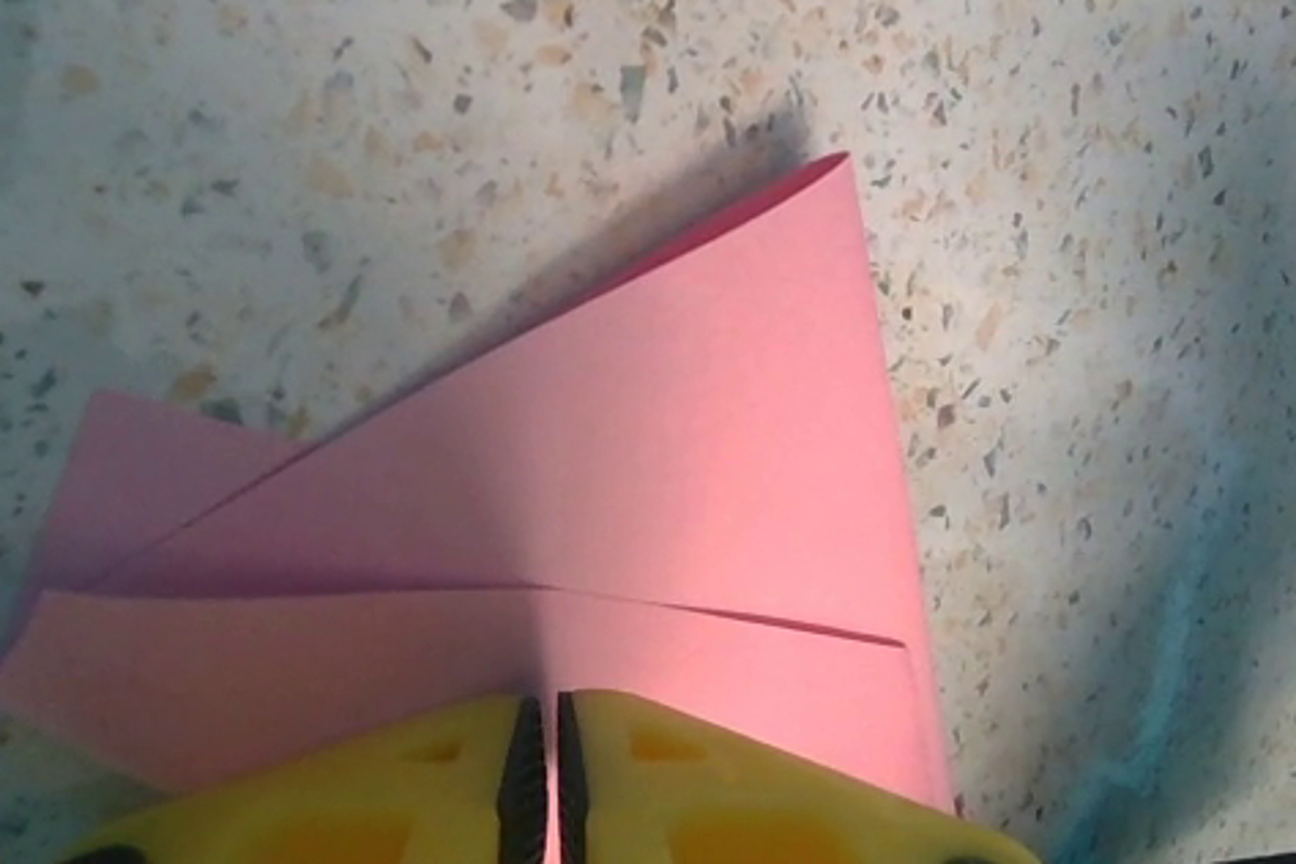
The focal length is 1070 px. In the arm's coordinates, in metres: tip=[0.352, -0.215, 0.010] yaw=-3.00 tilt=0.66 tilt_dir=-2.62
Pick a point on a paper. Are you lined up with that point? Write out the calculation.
Paper: pixel (646, 501)
Where the gripper would land if lowered straight down: (542, 739)
Error right in the image ≈ 0.011 m
Error up in the image ≈ 0.020 m
Image right, in the arm's axes = (cos(yaw), sin(yaw)) = (cos(-3.00), sin(-3.00)) = (-0.990, -0.141)
Image up, in the arm's axes = (-sin(yaw), cos(yaw)) = (0.141, -0.990)
Move = error right * image right + error up * image up = 0.011 * (-0.990, -0.141) + 0.020 * (0.141, -0.990) = (-0.008, -0.021) m
Goal = tip + move = (0.352, -0.215) + (-0.008, -0.021) = (0.344, -0.236) m
Distance to move = sqrt((-0.008)^2 + (-0.021)^2) = 0.022 m
Lined up (within 0.02 m)? 0.022 >= 0.02, so no
